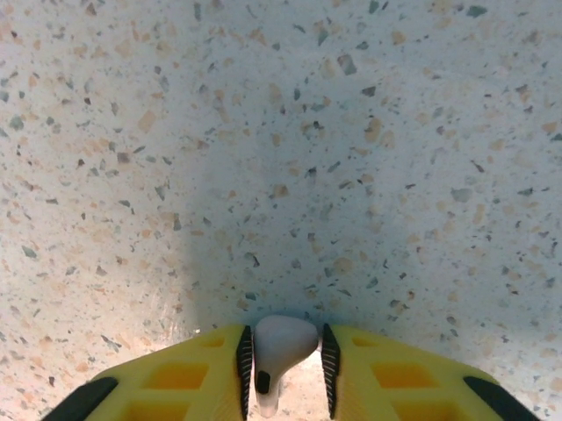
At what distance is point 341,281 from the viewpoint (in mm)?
89

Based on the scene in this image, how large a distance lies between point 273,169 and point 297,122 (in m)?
0.012

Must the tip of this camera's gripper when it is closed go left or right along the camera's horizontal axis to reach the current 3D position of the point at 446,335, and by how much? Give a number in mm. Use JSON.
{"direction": "right", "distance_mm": 42}

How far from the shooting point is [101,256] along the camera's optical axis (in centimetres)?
9.4

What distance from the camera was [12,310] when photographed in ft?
0.331

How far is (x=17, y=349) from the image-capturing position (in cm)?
10.4

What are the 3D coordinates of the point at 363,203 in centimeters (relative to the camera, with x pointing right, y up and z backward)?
(2.0, 0.2, -8.3)

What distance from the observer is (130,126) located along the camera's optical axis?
8.4 cm

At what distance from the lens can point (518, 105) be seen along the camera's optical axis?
75 mm

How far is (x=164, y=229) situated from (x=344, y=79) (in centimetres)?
5.8

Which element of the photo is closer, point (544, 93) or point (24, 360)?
point (544, 93)

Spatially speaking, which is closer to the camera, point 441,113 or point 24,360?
point 441,113

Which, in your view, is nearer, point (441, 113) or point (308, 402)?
point (441, 113)

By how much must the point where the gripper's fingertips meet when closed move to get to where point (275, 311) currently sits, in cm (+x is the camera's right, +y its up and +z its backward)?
(-0.3, 0.8, 0.0)

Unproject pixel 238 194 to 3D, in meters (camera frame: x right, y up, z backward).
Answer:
(-0.011, 0.005, -0.086)

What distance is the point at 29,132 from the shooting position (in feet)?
0.287

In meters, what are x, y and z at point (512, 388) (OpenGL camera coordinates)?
(0.062, -0.047, -0.091)

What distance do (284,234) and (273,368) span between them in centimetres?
3.4

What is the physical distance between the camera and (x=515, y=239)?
0.269 feet

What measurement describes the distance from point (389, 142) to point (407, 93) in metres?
0.011

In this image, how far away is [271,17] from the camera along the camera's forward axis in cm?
7.6

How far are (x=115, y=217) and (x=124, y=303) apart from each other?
0.025 m

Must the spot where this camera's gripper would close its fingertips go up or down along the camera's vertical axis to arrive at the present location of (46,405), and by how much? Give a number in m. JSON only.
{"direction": "down", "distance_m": 0.026}

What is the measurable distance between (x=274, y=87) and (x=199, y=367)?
6.3 cm

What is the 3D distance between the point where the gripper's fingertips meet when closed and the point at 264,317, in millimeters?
9
